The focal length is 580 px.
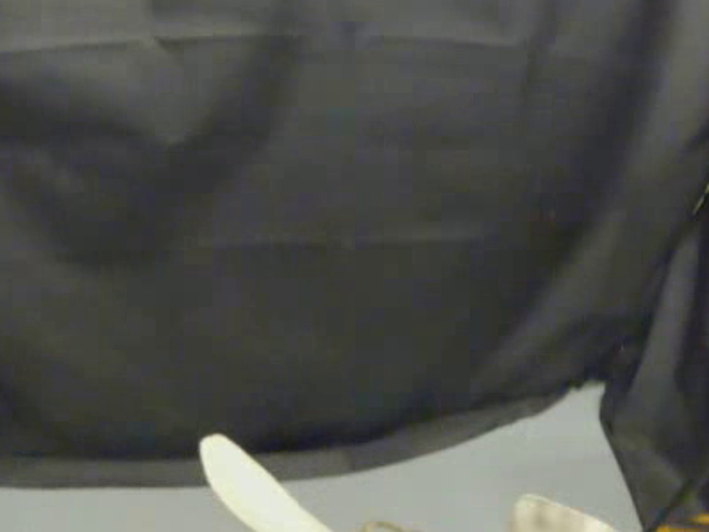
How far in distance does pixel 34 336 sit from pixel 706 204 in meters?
1.487

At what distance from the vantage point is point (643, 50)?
3.171ft

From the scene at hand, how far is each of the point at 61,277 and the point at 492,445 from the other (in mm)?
1058

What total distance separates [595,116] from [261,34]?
64.0 cm

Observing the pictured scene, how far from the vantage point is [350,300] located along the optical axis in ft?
3.443

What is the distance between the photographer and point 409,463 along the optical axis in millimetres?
1243

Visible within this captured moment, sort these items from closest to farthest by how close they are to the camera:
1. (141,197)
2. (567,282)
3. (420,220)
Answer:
(141,197), (420,220), (567,282)

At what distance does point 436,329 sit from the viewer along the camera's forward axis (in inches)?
45.64

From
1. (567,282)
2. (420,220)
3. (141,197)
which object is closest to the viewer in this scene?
(141,197)

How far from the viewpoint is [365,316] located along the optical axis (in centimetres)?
107.9

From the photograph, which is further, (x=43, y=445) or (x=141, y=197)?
(x=43, y=445)

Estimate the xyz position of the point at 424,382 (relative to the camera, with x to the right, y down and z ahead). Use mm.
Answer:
(161, 294, 1249)

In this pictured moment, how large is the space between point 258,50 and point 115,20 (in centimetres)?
22.6

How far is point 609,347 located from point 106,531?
1.303 meters

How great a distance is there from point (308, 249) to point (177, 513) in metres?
0.707

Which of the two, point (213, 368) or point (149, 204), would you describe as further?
point (213, 368)

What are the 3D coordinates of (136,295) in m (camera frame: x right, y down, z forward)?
(-0.377, 0.056, 0.937)

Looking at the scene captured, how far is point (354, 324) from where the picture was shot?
107.9 centimetres

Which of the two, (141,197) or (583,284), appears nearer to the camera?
(141,197)

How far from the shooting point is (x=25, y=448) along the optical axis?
1.083 metres

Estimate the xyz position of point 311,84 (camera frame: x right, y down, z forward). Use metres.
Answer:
(-0.059, -0.320, 0.846)

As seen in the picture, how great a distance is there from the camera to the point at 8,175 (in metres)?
0.772

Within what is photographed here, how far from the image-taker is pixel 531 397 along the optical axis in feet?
4.586
